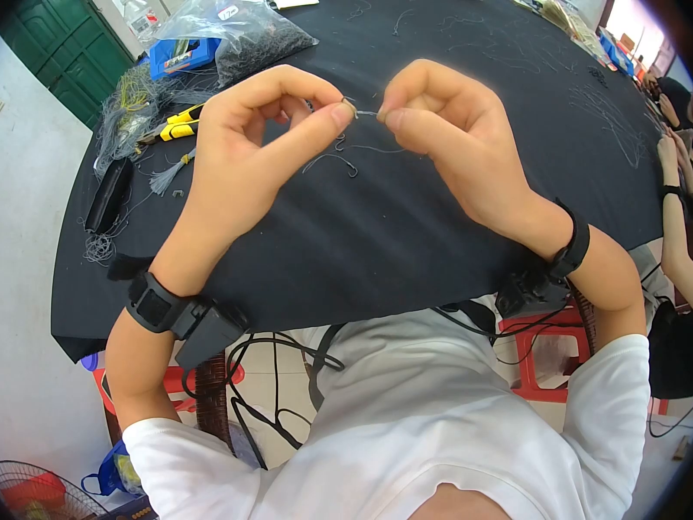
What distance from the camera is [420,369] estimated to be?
0.291 m

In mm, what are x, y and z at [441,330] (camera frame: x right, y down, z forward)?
(127, 93, 327)

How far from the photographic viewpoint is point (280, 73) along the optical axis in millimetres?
102

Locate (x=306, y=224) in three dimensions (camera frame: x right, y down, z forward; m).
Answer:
(-0.033, -0.030, 0.218)

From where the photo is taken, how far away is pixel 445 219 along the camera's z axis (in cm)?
21.3

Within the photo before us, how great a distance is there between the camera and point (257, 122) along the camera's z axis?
0.140 meters

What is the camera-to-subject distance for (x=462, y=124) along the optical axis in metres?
0.127

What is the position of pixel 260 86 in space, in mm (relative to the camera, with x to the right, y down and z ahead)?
(-40, -84, 103)

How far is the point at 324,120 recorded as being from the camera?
0.111 m

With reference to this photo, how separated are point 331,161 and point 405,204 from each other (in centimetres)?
7.9

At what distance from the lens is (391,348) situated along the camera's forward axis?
31.8cm

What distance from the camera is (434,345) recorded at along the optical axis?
316mm

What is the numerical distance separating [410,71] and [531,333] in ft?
3.050

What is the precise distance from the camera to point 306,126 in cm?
10.8
